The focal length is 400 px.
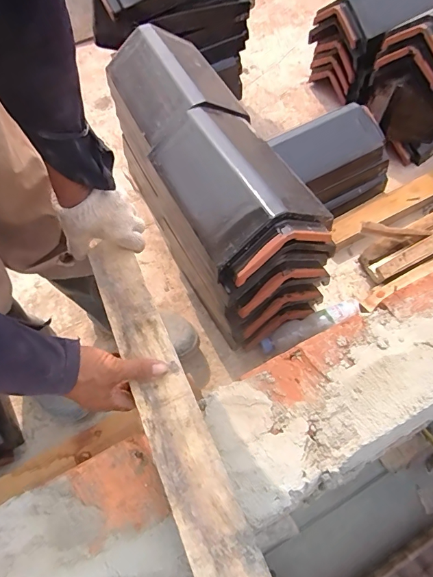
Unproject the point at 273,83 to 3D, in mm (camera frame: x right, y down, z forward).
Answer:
(196, -710, 1402)

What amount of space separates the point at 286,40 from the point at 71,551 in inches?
65.32

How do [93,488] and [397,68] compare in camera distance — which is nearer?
[93,488]

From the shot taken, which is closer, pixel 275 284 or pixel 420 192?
pixel 275 284

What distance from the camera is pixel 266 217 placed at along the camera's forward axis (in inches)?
24.13

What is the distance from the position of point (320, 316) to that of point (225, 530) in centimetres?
56.2

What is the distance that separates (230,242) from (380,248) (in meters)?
0.49

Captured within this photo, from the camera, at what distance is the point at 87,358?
1.436 feet

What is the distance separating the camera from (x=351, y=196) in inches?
42.56

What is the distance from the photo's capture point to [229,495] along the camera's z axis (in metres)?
0.41

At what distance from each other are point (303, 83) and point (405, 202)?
603 millimetres

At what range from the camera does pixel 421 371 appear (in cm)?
52.2

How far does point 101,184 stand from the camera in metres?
0.52

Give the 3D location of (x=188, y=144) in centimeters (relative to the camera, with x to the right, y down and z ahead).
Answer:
(-5.2, -26.4, 74.1)

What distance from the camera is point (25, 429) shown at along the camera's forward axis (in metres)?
0.83

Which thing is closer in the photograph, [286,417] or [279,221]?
[286,417]

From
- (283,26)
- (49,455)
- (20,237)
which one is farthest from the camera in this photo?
(283,26)

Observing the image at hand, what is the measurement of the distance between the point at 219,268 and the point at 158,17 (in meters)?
0.74

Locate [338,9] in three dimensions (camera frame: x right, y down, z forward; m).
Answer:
(0.335, -0.765, 1.110)

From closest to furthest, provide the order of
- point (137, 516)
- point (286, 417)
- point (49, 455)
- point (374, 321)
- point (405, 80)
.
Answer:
point (137, 516) < point (286, 417) < point (374, 321) < point (49, 455) < point (405, 80)

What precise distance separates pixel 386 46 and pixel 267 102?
0.40 m

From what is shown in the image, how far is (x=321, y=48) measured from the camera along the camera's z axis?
1.24 meters

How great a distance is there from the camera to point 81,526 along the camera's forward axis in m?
0.43
